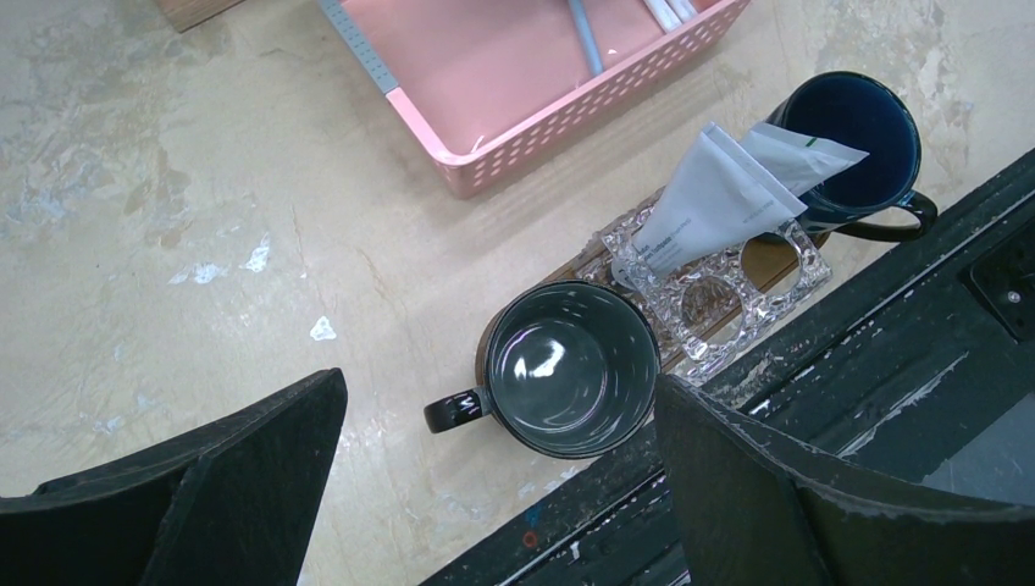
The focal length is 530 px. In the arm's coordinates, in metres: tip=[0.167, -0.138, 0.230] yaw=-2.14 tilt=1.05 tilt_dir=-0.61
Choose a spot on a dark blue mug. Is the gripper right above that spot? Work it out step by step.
Dark blue mug: pixel (842, 109)
Going straight down, the gripper lands at: (489, 394)
Gap right in the image ≈ 0.224 m
Gap up in the image ≈ 0.181 m
Image right, in the arm's axes = (cos(yaw), sin(yaw)) = (cos(-2.14), sin(-2.14)) = (-0.539, -0.842)
Image up, in the arm's axes = (-sin(yaw), cos(yaw)) = (0.842, -0.539)
Move = gap right × image right + gap up × image up = 0.224 × (-0.539, -0.842) + 0.181 × (0.842, -0.539) = (0.032, -0.286) m
Target = tip + move = (0.167, -0.138) + (0.032, -0.286) = (0.199, -0.424) m
Length of the move = √(0.032² + (-0.286)²) = 0.288 m
Lined up (within 0.02 m)? 0.288 ≥ 0.02, so no
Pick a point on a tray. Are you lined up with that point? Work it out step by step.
Tray: pixel (476, 66)
Going straight down, the gripper lands at: (489, 394)
Gap right in the image ≈ -0.013 m
Gap up in the image ≈ 0.258 m
Image right, in the arm's axes = (cos(yaw), sin(yaw)) = (cos(-2.14), sin(-2.14)) = (-0.539, -0.842)
Image up, in the arm's axes = (-sin(yaw), cos(yaw)) = (0.842, -0.539)
Move = gap right × image right + gap up × image up = -0.013 × (-0.539, -0.842) + 0.258 × (0.842, -0.539) = (0.224, -0.128) m
Target = tip + move = (0.167, -0.138) + (0.224, -0.128) = (0.391, -0.266) m
Length of the move = √(0.224² + (-0.128)²) = 0.258 m
Lined up (within 0.02 m)? 0.258 ≥ 0.02, so no
